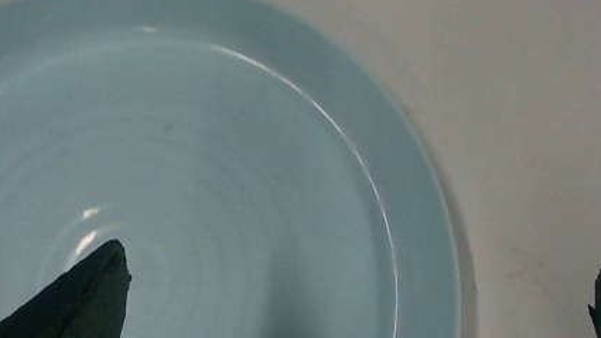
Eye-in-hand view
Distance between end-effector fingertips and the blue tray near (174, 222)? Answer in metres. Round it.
roughly 0.08 m
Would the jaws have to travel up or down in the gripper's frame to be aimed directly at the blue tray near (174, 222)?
down
